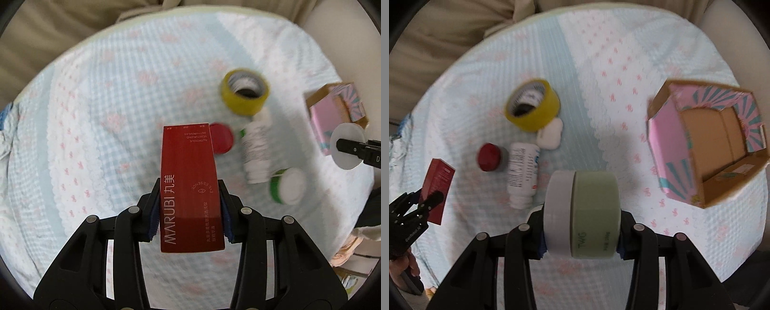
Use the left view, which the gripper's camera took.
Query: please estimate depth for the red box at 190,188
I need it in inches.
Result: 3.5
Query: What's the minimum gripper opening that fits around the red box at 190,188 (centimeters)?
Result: 3.7
